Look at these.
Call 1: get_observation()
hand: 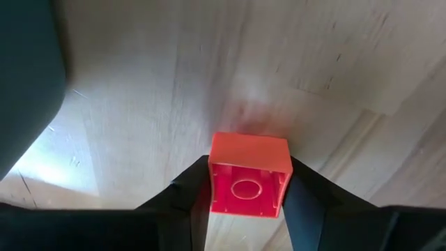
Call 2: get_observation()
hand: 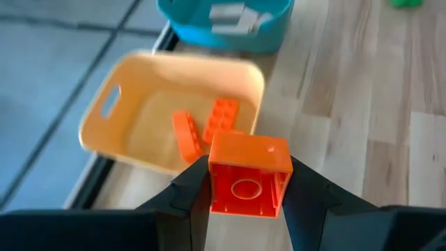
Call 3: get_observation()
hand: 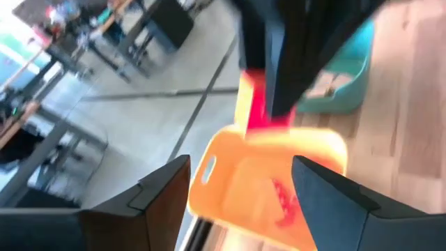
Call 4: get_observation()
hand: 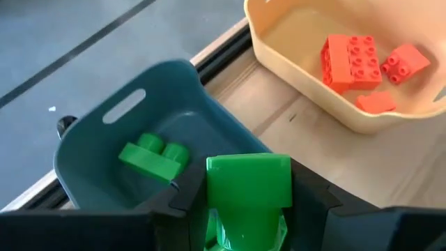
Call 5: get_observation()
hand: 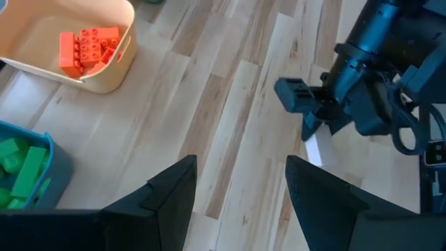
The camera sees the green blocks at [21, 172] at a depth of 28.8 cm.
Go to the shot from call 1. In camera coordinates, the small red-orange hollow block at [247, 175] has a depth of 9.2 cm.
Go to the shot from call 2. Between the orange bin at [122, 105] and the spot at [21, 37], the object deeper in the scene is the spot at [21, 37].
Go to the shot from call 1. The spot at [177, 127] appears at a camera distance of 10.9 cm.
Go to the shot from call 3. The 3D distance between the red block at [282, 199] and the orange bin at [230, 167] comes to 10.4 cm.
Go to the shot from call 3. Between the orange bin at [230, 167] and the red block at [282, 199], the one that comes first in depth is the red block.
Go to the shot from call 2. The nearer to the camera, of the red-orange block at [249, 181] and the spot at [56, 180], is the red-orange block at [249, 181].
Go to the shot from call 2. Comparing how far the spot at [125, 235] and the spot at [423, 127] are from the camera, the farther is the spot at [423, 127].
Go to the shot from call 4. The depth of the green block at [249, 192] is 8.0 cm.
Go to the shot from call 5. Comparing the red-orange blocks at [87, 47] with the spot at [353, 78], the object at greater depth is the red-orange blocks at [87, 47].
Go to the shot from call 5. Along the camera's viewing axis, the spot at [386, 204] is 6.3 cm out.
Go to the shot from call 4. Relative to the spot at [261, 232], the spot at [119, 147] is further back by 16.0 cm.
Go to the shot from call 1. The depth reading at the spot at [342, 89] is 8.4 cm.
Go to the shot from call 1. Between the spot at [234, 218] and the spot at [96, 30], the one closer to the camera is the spot at [96, 30].
